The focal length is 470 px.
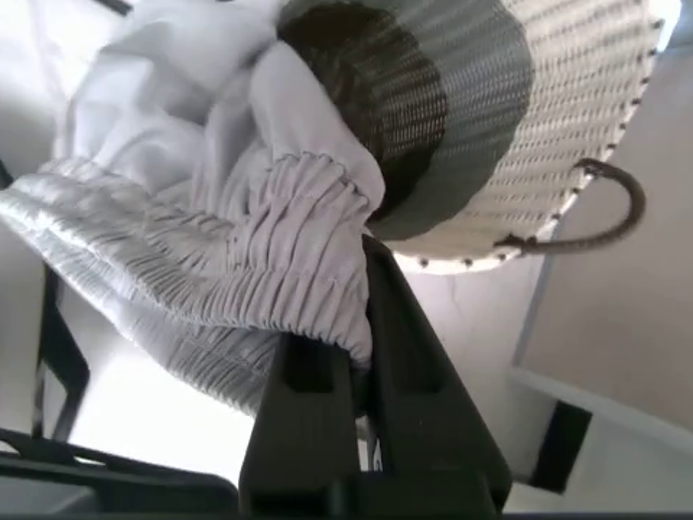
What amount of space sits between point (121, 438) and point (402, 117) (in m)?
0.729

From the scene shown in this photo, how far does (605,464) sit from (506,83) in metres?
0.921

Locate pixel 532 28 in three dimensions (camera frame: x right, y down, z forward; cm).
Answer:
(24.1, -30.4, 63.1)

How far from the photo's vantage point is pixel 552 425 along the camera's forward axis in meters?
1.249

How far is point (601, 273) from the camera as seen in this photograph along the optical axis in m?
1.067

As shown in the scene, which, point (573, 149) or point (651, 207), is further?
point (651, 207)

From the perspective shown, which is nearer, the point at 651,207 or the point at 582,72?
the point at 582,72

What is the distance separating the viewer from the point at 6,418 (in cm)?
43.3

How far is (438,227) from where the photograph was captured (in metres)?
0.557

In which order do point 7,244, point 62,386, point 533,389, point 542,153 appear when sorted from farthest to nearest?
1. point 533,389
2. point 542,153
3. point 62,386
4. point 7,244

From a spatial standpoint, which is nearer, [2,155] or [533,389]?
[2,155]

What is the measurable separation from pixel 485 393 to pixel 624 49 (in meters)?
0.789

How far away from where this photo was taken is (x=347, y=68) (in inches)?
31.98

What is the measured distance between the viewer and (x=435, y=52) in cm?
73.6

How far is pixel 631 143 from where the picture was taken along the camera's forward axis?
1.103 metres

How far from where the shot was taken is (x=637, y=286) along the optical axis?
100.8 cm

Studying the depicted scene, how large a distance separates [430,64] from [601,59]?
0.253 meters

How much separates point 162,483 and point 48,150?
1.796ft

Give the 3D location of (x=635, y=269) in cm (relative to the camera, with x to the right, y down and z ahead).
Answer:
(59.7, 1.9, 102.0)

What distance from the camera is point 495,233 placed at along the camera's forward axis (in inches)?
19.28

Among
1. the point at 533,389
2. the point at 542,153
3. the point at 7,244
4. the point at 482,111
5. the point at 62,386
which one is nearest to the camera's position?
the point at 7,244

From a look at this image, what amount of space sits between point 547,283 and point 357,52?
70.7 centimetres

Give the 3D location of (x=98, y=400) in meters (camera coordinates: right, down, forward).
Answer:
(-0.403, 0.229, 0.722)
